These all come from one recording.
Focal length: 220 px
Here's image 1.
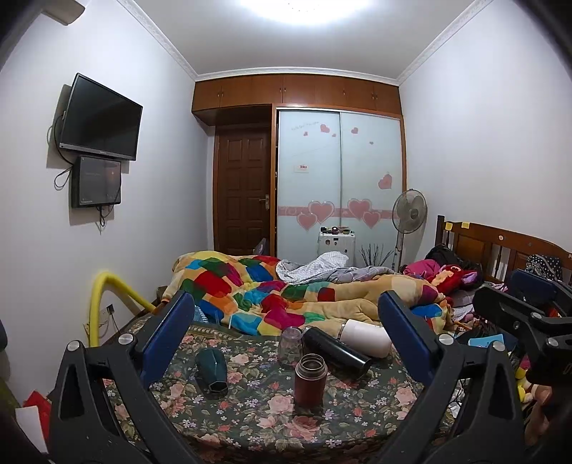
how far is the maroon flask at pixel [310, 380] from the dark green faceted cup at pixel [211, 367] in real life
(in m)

0.218 metres.

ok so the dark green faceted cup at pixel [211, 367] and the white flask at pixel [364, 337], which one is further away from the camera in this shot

The white flask.

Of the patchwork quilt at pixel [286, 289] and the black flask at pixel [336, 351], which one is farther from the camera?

The patchwork quilt.

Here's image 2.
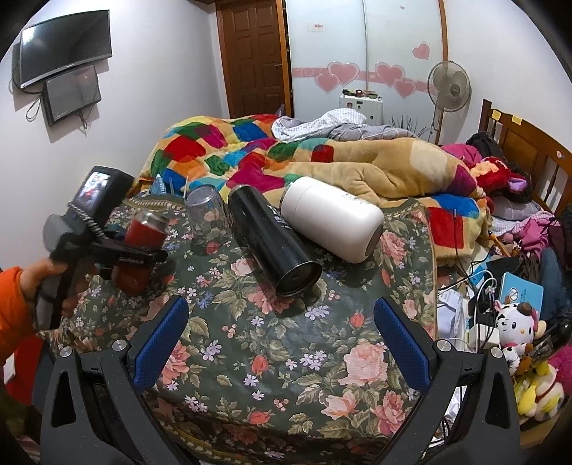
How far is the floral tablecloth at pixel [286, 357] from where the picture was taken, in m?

0.220 metres.

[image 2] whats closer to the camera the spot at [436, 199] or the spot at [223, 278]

The spot at [223, 278].

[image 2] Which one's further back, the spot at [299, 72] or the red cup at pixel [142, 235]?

The spot at [299, 72].

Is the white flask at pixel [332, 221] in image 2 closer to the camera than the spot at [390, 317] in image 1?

No.

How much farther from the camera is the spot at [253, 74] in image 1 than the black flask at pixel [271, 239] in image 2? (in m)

1.879 metres.

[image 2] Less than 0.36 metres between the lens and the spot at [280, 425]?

Yes.

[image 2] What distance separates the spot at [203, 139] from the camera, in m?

0.826 metres.

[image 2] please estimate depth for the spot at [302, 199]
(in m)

0.297 metres.

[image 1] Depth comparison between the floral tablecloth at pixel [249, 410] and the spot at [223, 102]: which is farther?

The spot at [223, 102].

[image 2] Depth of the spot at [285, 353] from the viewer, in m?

0.224 metres.

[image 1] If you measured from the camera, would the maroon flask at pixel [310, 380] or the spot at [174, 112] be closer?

The maroon flask at pixel [310, 380].

